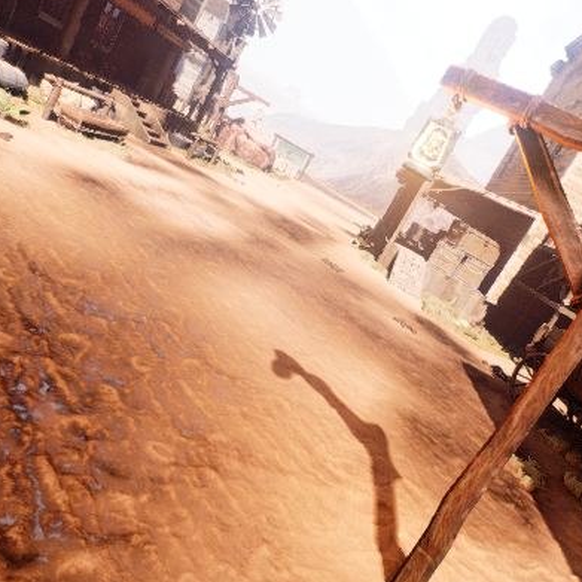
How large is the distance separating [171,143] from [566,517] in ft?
53.8

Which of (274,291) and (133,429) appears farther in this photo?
(274,291)

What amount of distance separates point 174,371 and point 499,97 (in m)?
3.25

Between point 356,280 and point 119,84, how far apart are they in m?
10.9

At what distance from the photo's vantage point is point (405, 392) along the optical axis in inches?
252

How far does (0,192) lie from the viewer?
234 inches

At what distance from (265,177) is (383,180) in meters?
41.2

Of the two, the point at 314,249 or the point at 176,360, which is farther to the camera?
the point at 314,249

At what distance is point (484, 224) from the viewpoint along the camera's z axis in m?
20.7

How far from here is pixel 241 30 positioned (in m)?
24.3

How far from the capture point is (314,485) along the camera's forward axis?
3.63m

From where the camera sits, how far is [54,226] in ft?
19.0

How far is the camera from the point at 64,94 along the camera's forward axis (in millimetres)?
12860

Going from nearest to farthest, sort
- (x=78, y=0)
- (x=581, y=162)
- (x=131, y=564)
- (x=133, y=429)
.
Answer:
(x=131, y=564)
(x=133, y=429)
(x=78, y=0)
(x=581, y=162)

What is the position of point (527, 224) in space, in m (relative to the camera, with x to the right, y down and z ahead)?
(8.14, -2.30, 15.39)

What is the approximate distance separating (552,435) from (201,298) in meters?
6.28

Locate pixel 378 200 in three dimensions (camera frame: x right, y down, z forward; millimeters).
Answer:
(11637, -11784, 60577)

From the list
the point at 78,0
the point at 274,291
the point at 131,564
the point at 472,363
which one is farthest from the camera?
the point at 78,0

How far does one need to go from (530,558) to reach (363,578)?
82.1 inches

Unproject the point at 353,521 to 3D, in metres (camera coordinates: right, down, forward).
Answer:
(0.47, 1.67, 3.44)

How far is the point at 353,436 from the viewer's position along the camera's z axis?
4.59 m

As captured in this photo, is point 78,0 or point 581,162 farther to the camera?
point 581,162

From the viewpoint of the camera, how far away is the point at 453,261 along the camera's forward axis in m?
15.6
